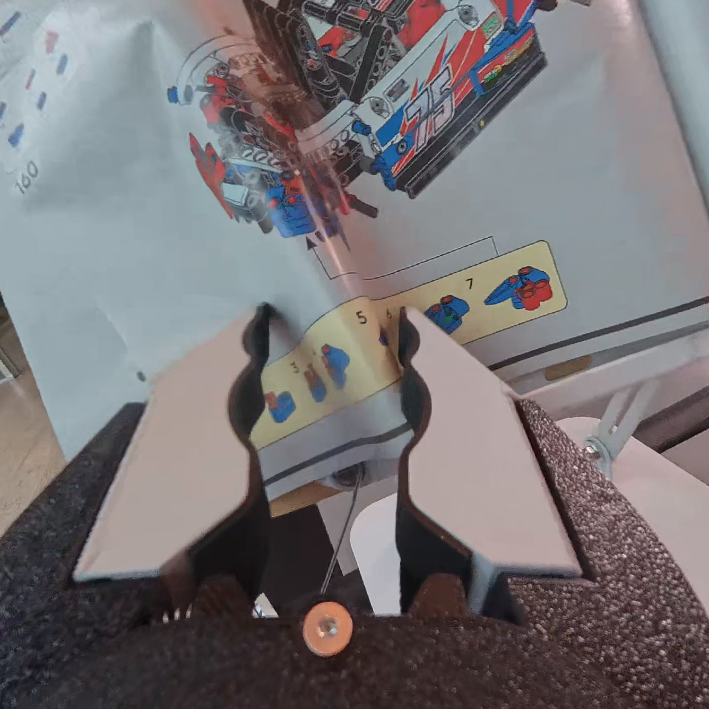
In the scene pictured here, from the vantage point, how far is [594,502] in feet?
0.240

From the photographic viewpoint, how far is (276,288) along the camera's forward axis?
5.63 inches

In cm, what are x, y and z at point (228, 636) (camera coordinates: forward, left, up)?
(5.0, 1.5, -3.3)

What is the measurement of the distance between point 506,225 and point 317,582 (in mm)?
268

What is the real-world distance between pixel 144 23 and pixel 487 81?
11.8 centimetres

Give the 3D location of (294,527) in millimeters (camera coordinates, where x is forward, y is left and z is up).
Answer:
(349, 50, -141)

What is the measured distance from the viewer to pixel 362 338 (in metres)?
0.136

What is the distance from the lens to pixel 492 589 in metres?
0.064

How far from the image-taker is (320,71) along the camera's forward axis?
0.149 m

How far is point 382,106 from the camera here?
0.148 m

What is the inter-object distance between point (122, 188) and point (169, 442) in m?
0.111

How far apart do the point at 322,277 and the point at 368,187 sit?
39 millimetres

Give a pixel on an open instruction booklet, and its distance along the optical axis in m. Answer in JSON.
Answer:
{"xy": [386, 65], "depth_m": 0.148}

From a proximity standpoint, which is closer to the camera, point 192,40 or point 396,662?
point 396,662

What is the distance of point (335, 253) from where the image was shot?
0.454ft

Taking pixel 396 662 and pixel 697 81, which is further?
pixel 697 81

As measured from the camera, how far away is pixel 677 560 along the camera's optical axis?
24.8cm
